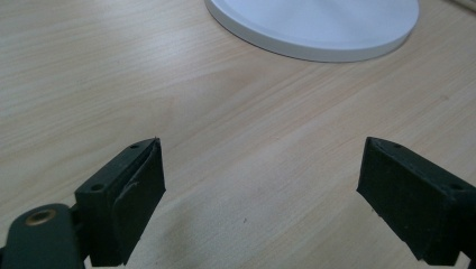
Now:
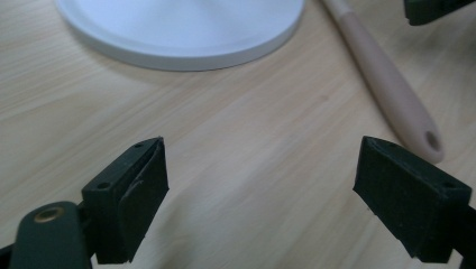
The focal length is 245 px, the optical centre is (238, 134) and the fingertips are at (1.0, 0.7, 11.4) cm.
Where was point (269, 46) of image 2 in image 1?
[386, 48]
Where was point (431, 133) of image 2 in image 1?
out of view
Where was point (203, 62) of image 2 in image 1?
[332, 54]
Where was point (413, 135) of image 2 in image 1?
out of view
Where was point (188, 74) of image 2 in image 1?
[317, 64]
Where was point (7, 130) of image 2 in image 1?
[181, 91]
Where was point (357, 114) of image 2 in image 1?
out of view
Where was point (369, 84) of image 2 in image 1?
out of view
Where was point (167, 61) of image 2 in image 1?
[303, 50]
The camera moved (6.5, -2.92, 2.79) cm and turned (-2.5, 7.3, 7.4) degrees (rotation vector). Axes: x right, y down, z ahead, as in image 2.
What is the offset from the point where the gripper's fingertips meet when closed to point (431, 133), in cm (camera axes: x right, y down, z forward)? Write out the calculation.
Match in image 1: out of view, so can't triangulate
Estimated depth ≈ 15.2 cm
Right of the camera ≈ 12.2 cm
Down from the camera ≈ -0.1 cm
From the fingertips = (right, down, depth) - fingertips = (12.2, -0.1, 15.2) - (1.0, 0.7, 11.4) = (11.2, -0.8, 3.8) cm
Between the fingers? no
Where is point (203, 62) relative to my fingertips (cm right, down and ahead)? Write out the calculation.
Match in image 1: (332, 54)
Lens distortion: small
Without the rotation = (332, 54) rotated by (2.5, -7.3, -7.4) degrees = (288, 36)
Shift in x = 288 - 203 = 85 px
Pixels from centre = 288 - 238 = 50 px
Depth = (focal length × move right - pixels from centre × move ahead) / shift = (245 × 6.5 - 50 × 2.79) / 85 = (1592.5 - 139.5) / 85 = 1453 / 85 = 17.1 cm
Right of the camera = (x - centre x) × depth / focal length = (203 - 238) × 17.1 / 245 = -2.4 cm
Down from the camera = (y - centre y) × depth / focal length = (62 - 134) × 17.1 / 245 = -5.0 cm
From the fingertips = (right, down, depth) - fingertips = (-2.4, -5.0, 17.1) - (1.0, 0.7, 11.4) = (-3.4, -5.7, 5.7) cm
Between the fingers? no
